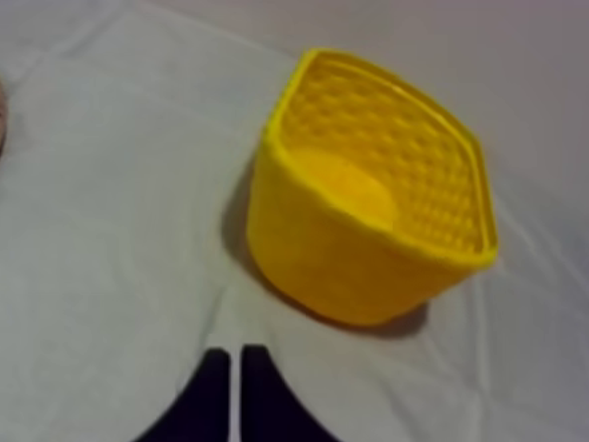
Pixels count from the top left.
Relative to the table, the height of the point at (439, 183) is 5.4 cm.
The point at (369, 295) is 4.8 cm above the table.
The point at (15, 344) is 0.0 cm above the table.
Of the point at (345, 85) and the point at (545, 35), the point at (545, 35) is higher.
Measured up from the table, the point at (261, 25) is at 2.4 cm.
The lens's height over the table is 28.1 cm.
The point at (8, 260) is 0.0 cm above the table.
